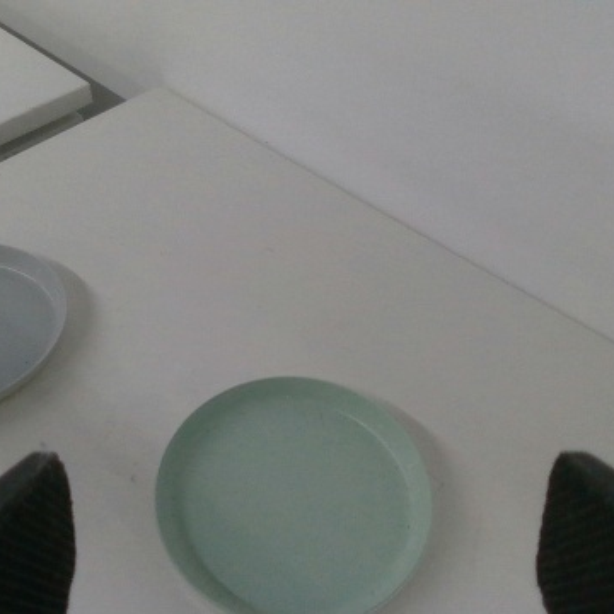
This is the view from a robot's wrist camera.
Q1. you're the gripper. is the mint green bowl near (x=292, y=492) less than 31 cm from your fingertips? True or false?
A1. false

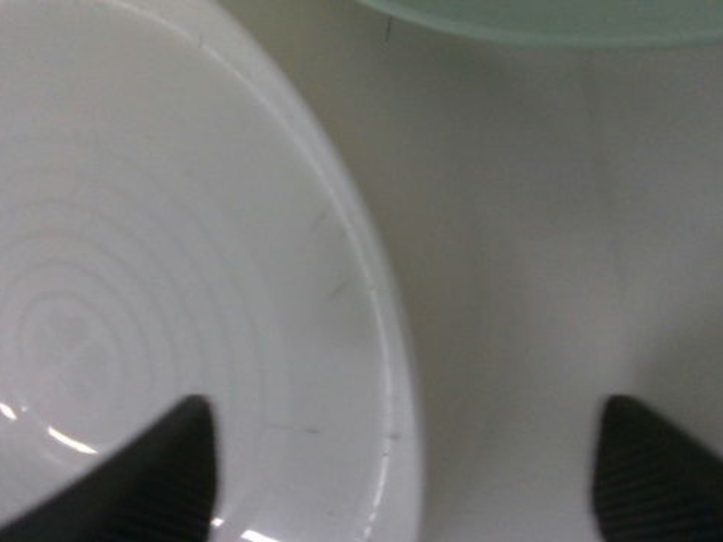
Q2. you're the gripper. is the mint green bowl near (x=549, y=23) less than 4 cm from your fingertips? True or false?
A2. false

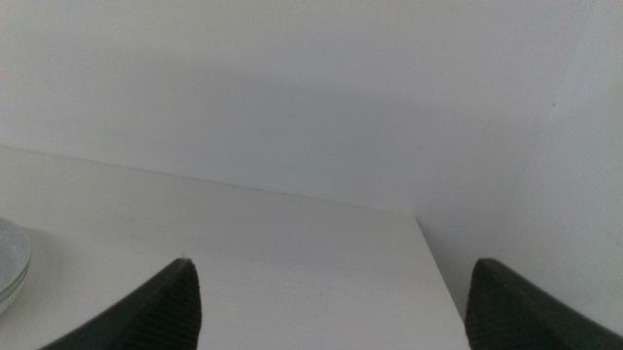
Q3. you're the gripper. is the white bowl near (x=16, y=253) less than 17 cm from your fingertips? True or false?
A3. false

